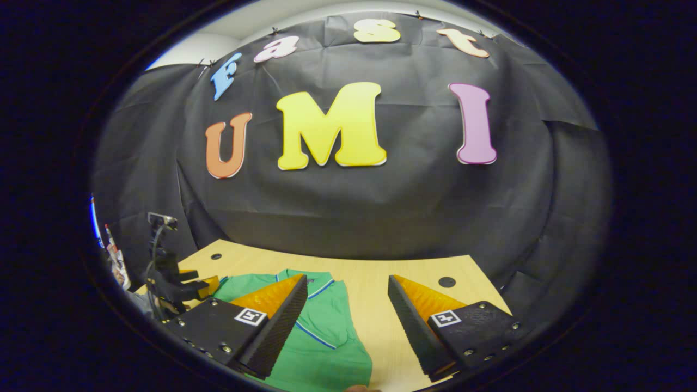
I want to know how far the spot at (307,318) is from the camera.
12.5 in
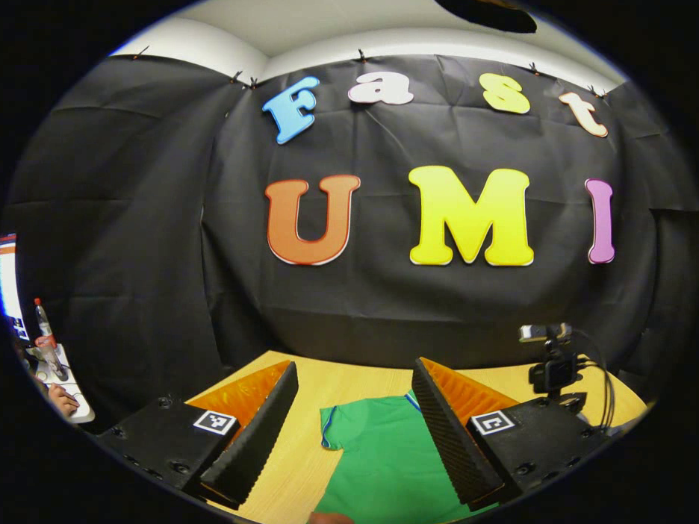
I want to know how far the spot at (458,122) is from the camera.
24.2 in
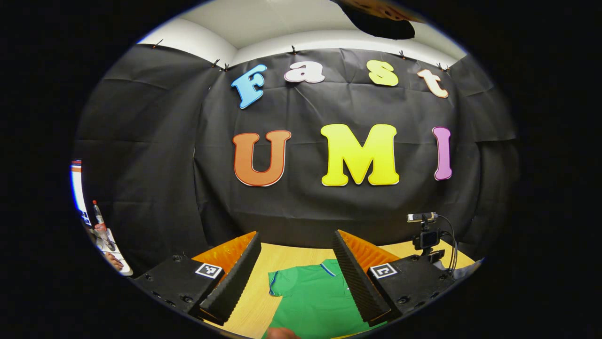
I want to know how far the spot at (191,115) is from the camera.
28.5 in
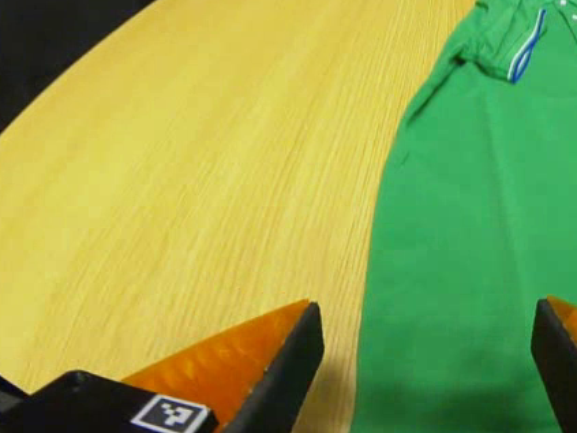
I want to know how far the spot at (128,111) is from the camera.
14.6 in
